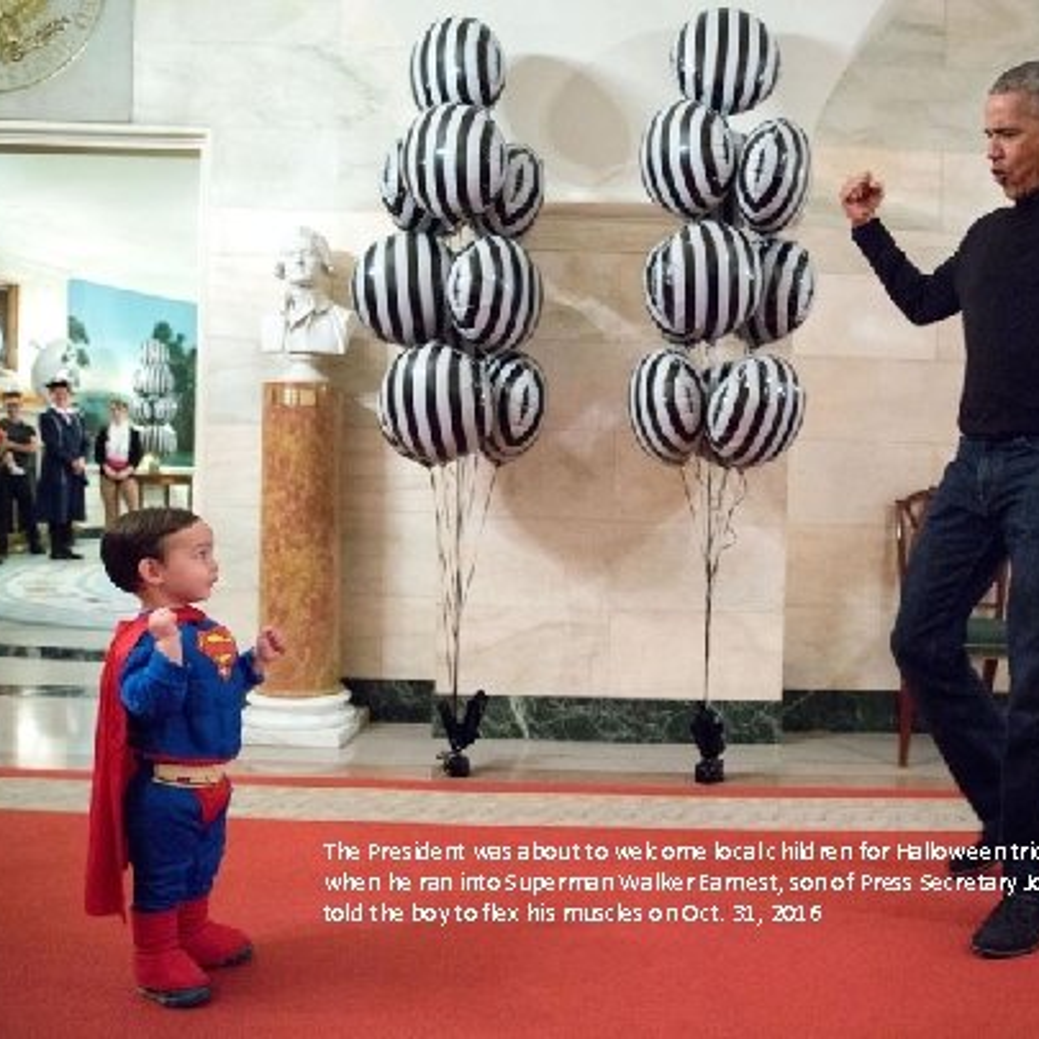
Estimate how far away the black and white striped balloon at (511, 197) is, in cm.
348.2
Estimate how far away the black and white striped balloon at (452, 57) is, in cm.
346.7
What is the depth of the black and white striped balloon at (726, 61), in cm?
342.2
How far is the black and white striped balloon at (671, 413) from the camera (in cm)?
342.2
